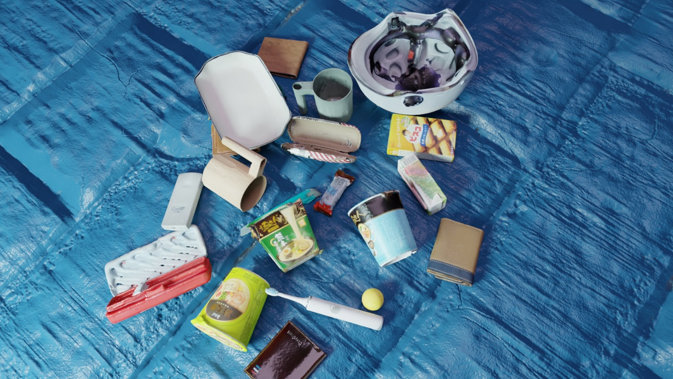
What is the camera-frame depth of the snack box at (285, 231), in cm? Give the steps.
Opposite edges: (272, 210), (301, 263)
Real span parallel to the image plane ≈ 11.5 cm
Apparent span = √((301 − 272)² + (263 − 210)²) = 60 px
Focal length ≈ 480 px
Distance = focal length × real span / apparent span = 480 × 11.5 / 60 = 92.0 cm
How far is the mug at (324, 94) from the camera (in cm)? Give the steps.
Opposite edges: (293, 90), (352, 90)
Real span parallel to the image plane ≈ 12.8 cm
Apparent span = 352 − 293 = 59 px
Distance = focal length × real span / apparent span = 480 × 12.8 / 59 = 104.1 cm
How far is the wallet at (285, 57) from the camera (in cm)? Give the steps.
Opposite edges: (257, 53), (302, 61)
Real span parallel to the image plane ≈ 10.8 cm
Apparent span = √((302 − 257)² + (61 − 53)²) = 46 px
Distance = focal length × real span / apparent span = 480 × 10.8 / 46 = 112.7 cm
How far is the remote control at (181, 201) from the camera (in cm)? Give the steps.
Opposite edges: (193, 172), (173, 230)
Real span parallel to the image plane ≈ 12.6 cm
Apparent span = √((193 − 173)² + (230 − 172)²) = 61 px
Distance = focal length × real span / apparent span = 480 × 12.6 / 61 = 99.1 cm
